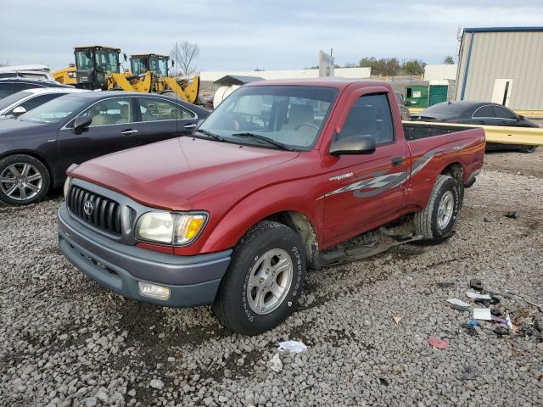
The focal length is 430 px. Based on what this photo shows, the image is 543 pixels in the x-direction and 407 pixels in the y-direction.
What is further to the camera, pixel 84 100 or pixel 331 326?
pixel 84 100

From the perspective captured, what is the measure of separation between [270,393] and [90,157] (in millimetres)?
5267

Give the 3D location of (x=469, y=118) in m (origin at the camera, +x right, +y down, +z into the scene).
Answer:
(5.24, -2.25, 11.43)

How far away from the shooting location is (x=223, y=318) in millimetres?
2977

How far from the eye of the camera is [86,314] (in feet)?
11.2

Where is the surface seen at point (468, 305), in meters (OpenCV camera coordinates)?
(1.69, 0.87, 3.70)

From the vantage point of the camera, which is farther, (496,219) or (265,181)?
(496,219)

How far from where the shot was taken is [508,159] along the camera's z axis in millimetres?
11094

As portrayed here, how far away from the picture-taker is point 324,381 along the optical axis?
108 inches

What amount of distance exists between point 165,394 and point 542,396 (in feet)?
7.50

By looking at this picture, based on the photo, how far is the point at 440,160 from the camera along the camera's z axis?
4.91 metres

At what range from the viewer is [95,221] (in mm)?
3031

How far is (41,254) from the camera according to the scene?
4.56m

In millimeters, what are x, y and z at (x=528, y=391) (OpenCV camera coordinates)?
(1588, 1163, 2676)

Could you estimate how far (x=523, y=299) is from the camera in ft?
12.5

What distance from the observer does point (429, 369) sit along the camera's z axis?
9.44ft

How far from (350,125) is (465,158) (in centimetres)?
240

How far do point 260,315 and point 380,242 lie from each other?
7.81ft

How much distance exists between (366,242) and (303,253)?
194cm

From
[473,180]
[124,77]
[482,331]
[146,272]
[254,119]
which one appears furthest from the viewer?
[124,77]

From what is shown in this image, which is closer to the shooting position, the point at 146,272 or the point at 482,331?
the point at 146,272

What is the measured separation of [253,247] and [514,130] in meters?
9.19

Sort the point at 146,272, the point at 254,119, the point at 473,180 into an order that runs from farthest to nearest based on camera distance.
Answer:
1. the point at 473,180
2. the point at 254,119
3. the point at 146,272
